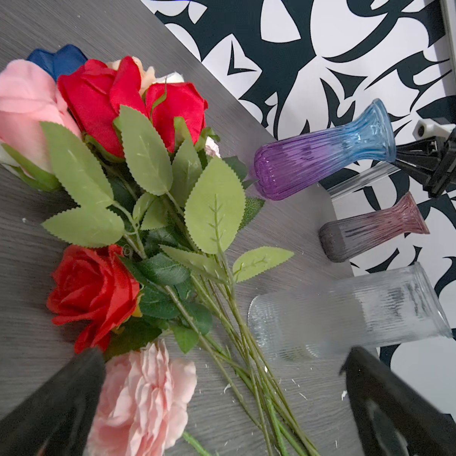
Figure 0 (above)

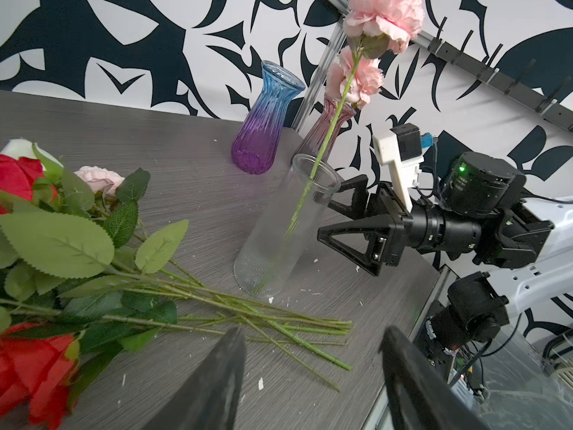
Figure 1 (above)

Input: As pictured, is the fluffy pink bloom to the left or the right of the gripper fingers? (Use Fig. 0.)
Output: left
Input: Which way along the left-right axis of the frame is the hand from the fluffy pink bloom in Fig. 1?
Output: left
